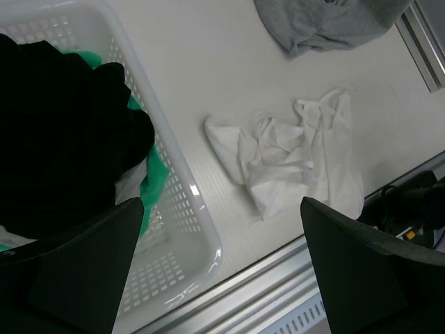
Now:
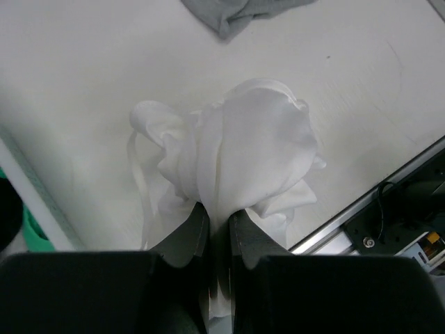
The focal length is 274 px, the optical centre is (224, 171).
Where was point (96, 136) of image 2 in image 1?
[182, 105]
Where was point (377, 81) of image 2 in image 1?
[386, 115]
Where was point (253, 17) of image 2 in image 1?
[311, 47]
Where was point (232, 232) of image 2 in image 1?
on the gripper
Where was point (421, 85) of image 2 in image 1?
[412, 124]
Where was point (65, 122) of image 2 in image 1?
[157, 87]
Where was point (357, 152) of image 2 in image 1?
[369, 162]
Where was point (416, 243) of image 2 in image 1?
[402, 236]
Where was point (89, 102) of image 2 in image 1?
[180, 77]
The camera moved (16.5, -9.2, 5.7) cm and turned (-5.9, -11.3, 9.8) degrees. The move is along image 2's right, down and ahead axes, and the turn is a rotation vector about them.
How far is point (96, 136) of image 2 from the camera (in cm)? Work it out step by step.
Match in image 1: (182, 105)
Lens distortion: small
Corrected for the turn = (182, 105) rotated by (5.9, 11.3, -9.8) degrees = (223, 79)
Disparity in x = 223 - 96 = 127 px
Pixels from centre = 223 - 224 = -1 px
Depth = (focal length * move right - pixels from centre * move ahead) / disparity = (274 * 16.5 - (-1) * 5.7) / 127 = (4521 - (-5.7)) / 127 = 4526.7 / 127 = 35.6 cm
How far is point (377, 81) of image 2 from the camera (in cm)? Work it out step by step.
Match in image 1: (386, 115)
Lens distortion: small
Corrected for the turn = (386, 115) rotated by (5.9, 11.3, -9.8) degrees = (460, 36)
Disparity in x = 460 - 377 = 83 px
Pixels from centre = 460 - 224 = 236 px
Depth = (focal length * move right - pixels from centre * move ahead) / disparity = (274 * 16.5 - 236 * 5.7) / 83 = (4521 - 1345.2) / 83 = 3175.8 / 83 = 38.3 cm
